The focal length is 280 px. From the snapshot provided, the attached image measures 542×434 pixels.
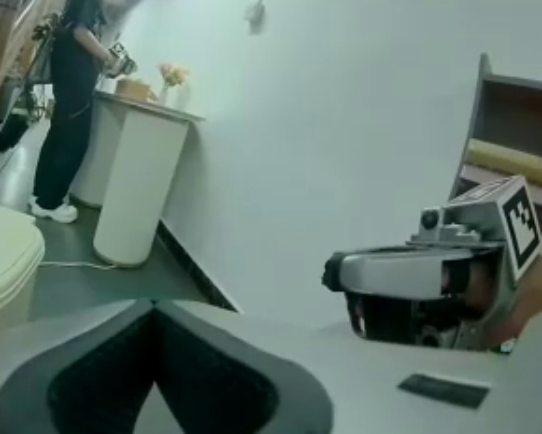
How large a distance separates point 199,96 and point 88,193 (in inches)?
38.57

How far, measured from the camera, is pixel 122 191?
113.0 centimetres

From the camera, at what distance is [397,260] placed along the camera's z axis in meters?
0.200

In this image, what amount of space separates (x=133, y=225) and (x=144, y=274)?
25.2 cm

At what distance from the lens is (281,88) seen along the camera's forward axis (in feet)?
3.696

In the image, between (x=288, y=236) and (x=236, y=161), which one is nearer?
(x=288, y=236)

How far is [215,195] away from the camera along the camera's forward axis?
1.372m

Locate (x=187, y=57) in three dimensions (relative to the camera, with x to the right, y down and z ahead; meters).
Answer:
(-0.518, -1.115, 1.712)

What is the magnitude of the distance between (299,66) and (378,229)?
0.673 meters

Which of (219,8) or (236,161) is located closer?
(236,161)

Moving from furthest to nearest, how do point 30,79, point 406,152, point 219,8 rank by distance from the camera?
point 219,8
point 30,79
point 406,152

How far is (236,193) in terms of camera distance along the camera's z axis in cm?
127.2

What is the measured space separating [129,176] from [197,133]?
56.8cm

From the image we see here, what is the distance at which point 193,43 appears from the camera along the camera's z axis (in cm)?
167.3

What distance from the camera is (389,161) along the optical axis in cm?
83.5

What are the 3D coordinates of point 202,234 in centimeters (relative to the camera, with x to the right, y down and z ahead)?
(-33.3, 9.6, 141.7)

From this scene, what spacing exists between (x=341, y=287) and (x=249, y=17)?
143.4 cm

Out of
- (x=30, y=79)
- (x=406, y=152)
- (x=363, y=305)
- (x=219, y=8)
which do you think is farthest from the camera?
(x=219, y=8)

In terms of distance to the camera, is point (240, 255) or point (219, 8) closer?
point (240, 255)

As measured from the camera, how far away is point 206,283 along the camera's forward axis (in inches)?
52.94

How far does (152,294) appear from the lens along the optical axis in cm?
115.7

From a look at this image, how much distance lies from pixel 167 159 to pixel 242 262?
0.549 m

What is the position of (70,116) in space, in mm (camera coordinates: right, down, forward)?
(-980, -486, 1096)
